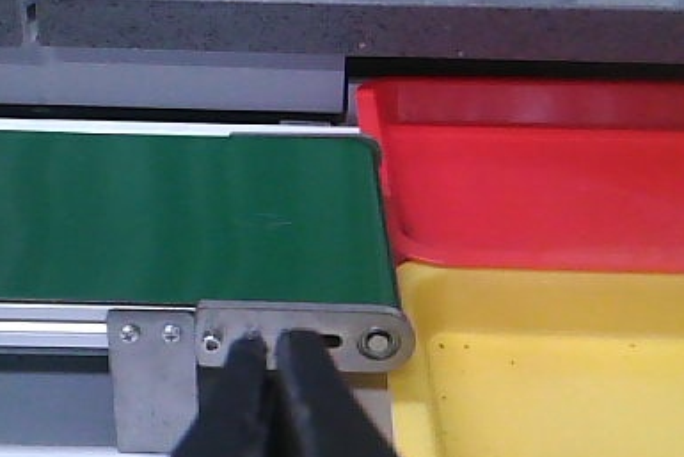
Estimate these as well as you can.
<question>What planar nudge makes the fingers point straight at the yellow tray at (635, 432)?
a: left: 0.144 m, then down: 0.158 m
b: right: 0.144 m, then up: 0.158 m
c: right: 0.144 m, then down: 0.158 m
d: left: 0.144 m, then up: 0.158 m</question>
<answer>c</answer>
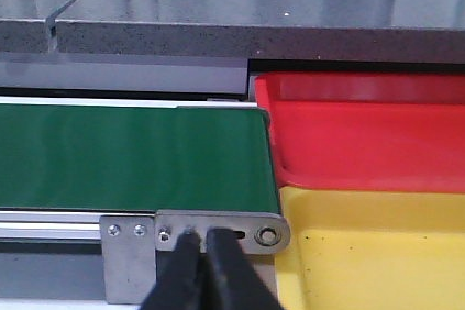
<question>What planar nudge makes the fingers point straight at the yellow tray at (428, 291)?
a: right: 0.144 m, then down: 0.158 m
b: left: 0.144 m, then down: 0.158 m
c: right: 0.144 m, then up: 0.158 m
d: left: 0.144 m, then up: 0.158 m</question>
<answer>a</answer>
